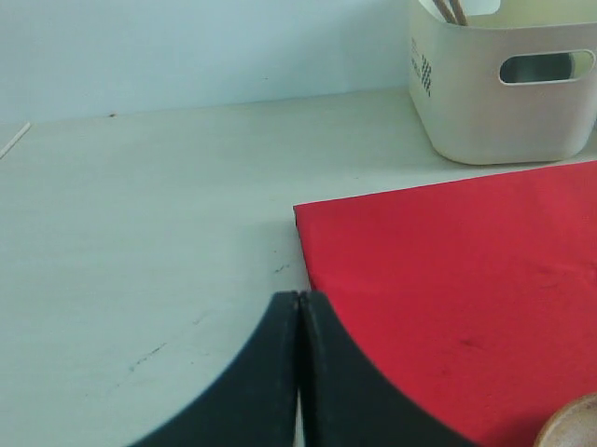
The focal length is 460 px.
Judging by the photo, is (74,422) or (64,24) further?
(64,24)

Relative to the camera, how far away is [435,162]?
49.3 centimetres

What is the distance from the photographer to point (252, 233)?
421 mm

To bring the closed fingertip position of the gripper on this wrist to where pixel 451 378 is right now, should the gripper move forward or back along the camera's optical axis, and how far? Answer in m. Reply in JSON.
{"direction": "forward", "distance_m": 0.156}

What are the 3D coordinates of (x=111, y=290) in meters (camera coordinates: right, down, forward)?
(-0.151, 0.071, 0.377)

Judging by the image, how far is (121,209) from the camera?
1.546ft

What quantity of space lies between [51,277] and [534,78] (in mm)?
470

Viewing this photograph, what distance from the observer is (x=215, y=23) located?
0.602 meters

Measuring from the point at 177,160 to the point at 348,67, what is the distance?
27.4 centimetres

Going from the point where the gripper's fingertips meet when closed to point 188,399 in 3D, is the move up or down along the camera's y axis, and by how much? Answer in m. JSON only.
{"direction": "down", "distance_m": 0.091}

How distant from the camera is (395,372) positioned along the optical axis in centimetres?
28.1

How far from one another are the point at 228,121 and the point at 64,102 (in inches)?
9.45

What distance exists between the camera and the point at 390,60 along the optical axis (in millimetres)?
642

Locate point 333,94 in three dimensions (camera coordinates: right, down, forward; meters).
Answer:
(0.053, -0.157, 0.666)

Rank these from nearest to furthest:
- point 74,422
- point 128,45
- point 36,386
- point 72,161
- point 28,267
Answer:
point 74,422, point 36,386, point 28,267, point 72,161, point 128,45

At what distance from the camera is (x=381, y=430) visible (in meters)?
0.061

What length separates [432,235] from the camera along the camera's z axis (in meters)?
0.376

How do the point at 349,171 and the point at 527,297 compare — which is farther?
the point at 349,171

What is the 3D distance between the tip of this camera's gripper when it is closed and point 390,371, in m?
0.186

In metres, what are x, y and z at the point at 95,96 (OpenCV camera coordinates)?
(-0.284, -0.150, 0.653)

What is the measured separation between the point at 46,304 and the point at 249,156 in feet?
0.851

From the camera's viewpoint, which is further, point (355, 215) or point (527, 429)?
point (355, 215)

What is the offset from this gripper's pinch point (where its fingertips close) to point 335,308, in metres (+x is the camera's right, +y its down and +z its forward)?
(0.025, 0.043, 0.203)

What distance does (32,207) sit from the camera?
49.0cm

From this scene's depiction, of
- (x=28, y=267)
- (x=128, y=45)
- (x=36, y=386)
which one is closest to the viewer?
(x=36, y=386)

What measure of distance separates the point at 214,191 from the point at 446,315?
269mm

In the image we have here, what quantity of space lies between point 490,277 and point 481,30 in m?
0.211
